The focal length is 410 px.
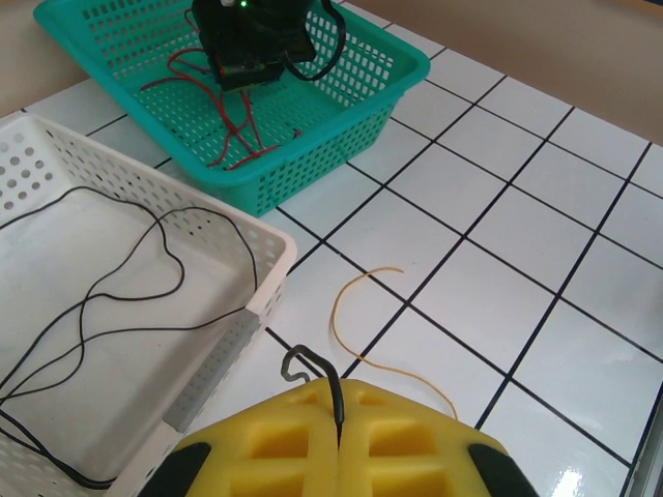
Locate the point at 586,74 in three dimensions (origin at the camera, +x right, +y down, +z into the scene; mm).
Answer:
(359, -247, 565)

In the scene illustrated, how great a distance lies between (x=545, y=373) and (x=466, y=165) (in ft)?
0.787

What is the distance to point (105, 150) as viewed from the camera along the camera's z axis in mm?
339

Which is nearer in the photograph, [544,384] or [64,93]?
[544,384]

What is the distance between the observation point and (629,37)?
513 millimetres

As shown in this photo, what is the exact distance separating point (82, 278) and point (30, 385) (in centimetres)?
9.5

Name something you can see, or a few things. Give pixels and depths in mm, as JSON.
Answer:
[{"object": "white basket", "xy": [264, 243], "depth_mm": 313}, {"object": "teal basket", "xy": [342, 155], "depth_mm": 426}, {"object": "table", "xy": [497, 311], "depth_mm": 363}]

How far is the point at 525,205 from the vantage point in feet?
1.428

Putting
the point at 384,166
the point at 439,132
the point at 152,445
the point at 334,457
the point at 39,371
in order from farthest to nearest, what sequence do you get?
the point at 439,132, the point at 384,166, the point at 39,371, the point at 152,445, the point at 334,457

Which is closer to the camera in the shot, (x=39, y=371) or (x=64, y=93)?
(x=39, y=371)

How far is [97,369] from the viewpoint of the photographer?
12.44 inches

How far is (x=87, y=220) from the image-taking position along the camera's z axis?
39.4 centimetres

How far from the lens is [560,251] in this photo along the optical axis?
1.322 ft

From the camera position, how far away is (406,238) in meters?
0.404

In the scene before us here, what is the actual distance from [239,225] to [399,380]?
0.174 metres

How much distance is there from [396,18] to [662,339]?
0.612 meters

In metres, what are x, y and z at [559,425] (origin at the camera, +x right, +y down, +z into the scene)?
(0.176, 0.133, 0.310)

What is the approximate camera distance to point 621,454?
0.300 m
